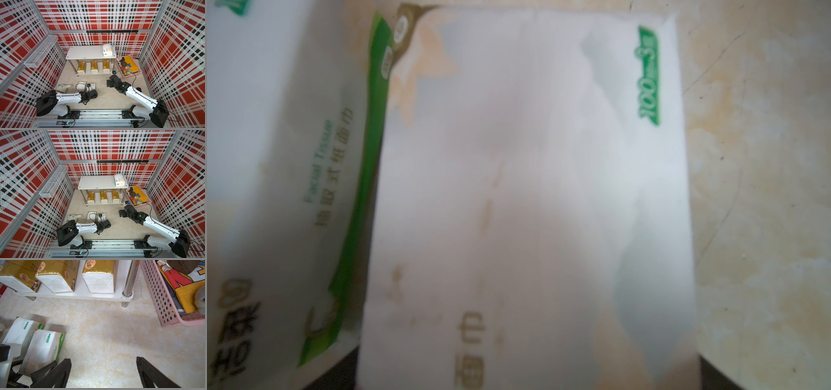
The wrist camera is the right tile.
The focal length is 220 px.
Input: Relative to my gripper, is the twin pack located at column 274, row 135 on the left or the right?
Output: Left
